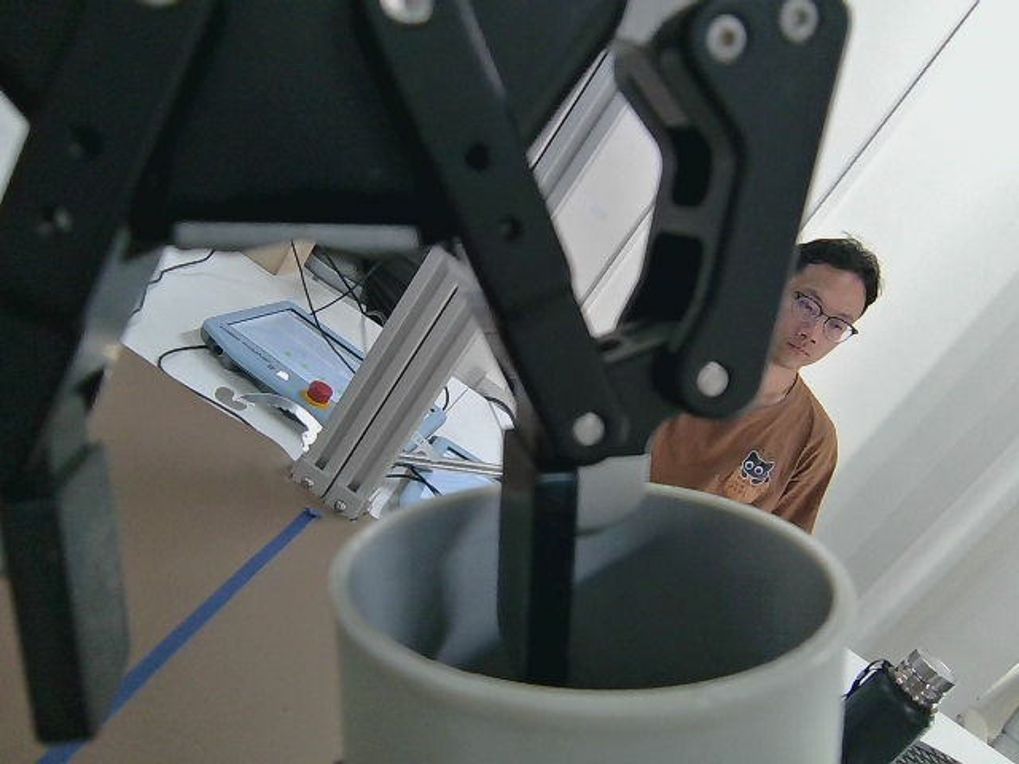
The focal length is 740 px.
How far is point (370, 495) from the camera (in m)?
0.59
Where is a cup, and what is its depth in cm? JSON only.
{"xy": [712, 611], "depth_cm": 14.7}
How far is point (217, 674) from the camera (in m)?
0.42
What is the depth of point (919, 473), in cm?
244.9
